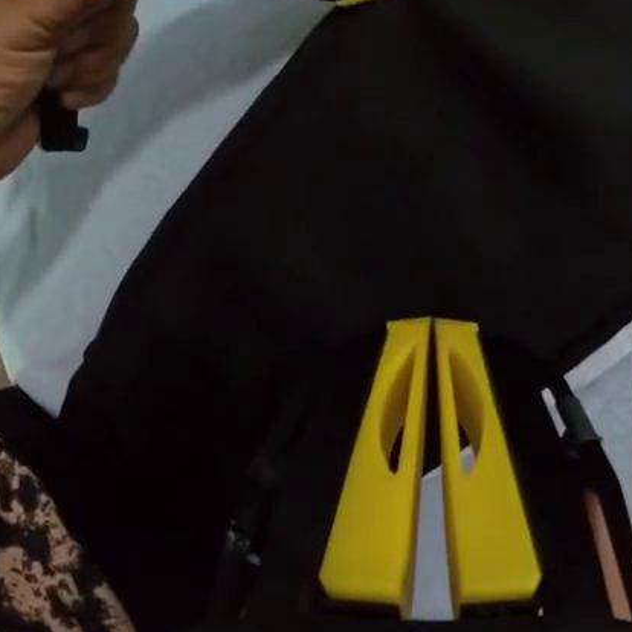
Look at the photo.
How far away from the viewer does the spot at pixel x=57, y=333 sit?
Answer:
10.3 inches
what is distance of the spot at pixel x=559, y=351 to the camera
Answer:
5.5 inches
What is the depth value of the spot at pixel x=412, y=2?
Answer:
6.1 inches
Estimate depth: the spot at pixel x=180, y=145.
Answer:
8.3 inches
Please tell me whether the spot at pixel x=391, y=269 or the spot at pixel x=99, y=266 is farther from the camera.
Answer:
The spot at pixel x=99, y=266
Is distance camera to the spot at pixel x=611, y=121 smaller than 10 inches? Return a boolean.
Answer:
True
